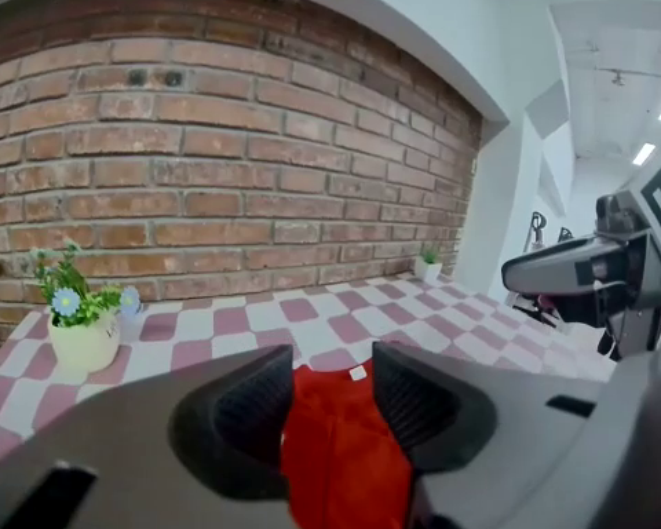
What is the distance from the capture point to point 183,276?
0.38 m

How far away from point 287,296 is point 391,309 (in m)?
0.25

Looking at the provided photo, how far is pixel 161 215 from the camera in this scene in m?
0.32

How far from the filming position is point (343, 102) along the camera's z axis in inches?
15.80

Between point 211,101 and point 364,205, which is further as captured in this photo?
point 364,205

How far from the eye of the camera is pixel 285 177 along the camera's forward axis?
0.41 meters

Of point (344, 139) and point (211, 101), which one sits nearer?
point (211, 101)

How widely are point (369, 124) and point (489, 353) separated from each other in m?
0.59

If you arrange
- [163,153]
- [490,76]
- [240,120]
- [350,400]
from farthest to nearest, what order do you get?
[490,76], [240,120], [163,153], [350,400]

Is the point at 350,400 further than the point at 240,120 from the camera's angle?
No

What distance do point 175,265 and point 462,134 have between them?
100.3 cm

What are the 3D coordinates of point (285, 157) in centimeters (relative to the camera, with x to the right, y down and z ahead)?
(-9.4, -22.1, 39.5)

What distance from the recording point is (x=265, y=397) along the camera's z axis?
75 millimetres

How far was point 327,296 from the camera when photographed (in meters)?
0.51

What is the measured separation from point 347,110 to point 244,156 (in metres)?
0.27

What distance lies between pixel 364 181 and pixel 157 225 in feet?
1.56

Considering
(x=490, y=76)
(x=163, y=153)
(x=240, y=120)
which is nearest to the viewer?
(x=163, y=153)

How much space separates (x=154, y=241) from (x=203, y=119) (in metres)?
0.25

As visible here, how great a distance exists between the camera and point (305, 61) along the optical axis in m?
0.32

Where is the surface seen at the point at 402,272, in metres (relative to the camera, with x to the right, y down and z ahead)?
(0.257, 0.029, 0.719)

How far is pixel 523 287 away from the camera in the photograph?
146 millimetres

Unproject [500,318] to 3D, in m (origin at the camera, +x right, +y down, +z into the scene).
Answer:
(0.463, 0.158, 0.472)

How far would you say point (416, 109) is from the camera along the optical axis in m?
0.50
